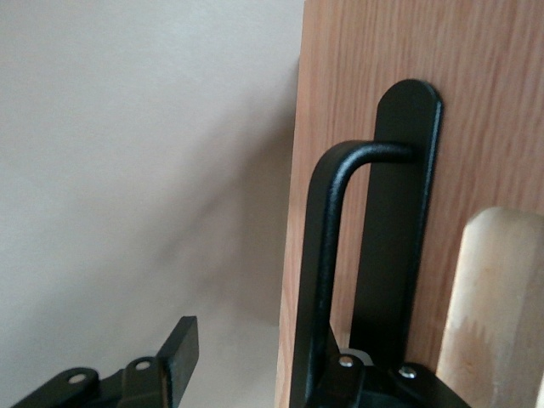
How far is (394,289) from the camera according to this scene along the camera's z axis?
12.3cm

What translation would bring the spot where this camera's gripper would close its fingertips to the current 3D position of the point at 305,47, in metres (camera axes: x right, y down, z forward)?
(0.030, -0.145, 0.024)

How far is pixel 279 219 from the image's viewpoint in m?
0.388

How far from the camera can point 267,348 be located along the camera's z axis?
0.423m

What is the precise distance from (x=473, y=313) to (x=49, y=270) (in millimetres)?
352

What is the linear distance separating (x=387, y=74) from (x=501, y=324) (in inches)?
3.79

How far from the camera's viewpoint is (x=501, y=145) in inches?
3.62

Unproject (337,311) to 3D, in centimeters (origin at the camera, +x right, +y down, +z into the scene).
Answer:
(2.9, 4.8, 15.5)

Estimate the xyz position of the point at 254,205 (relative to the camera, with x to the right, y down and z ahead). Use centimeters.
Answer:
(-2.2, -0.4, 37.3)

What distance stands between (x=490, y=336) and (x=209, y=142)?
29.5cm

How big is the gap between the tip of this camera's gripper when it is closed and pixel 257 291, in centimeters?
24.1

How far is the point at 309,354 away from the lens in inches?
4.30

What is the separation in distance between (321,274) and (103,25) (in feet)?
0.999

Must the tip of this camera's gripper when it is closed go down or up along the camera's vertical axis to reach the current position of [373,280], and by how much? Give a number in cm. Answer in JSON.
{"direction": "up", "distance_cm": 2.3}

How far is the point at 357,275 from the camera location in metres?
0.142

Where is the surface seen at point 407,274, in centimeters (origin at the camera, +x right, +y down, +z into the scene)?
(4.8, 2.3, 11.8)

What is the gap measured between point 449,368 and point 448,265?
36 millimetres

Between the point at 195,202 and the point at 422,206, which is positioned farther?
the point at 195,202

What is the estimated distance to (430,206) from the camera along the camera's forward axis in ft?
0.370

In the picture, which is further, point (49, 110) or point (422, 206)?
point (49, 110)

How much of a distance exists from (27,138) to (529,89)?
1.139 ft

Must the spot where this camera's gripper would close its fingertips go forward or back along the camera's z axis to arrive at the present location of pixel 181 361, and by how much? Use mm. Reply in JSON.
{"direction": "back", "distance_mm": 34}

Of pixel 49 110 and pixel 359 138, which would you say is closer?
pixel 359 138

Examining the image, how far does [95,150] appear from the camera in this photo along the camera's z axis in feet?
1.005

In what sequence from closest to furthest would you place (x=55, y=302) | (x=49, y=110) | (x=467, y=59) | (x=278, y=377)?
(x=467, y=59)
(x=278, y=377)
(x=49, y=110)
(x=55, y=302)

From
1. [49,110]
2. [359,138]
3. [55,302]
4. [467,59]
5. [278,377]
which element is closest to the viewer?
[467,59]

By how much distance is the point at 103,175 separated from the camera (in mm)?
314
